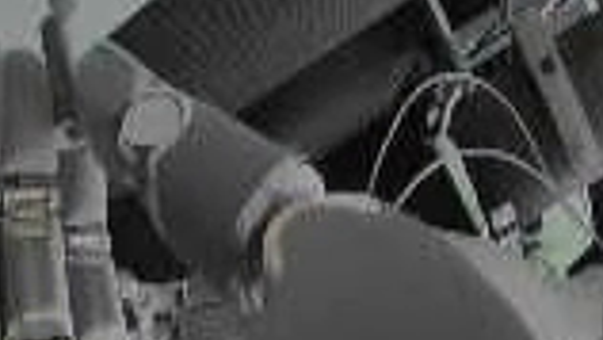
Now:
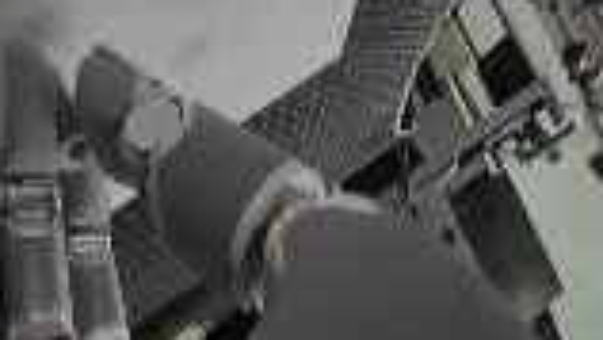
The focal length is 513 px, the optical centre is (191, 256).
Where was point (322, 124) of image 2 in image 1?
out of view
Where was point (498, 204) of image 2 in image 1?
[597, 40]
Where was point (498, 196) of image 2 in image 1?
[598, 33]
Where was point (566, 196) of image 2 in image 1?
out of view
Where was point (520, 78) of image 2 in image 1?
out of view
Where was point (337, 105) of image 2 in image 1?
out of view
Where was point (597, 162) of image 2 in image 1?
out of view
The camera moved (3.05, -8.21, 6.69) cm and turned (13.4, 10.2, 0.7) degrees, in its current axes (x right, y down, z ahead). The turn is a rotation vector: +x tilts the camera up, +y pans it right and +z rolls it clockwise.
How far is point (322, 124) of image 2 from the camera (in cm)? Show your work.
In image 1: out of view, so can't triangulate
Estimated depth ≈ 36.7 cm
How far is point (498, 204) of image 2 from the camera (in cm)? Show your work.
In image 1: (597, 40)
Lens distortion: too large to triangulate
Estimated depth ≈ 127.4 cm
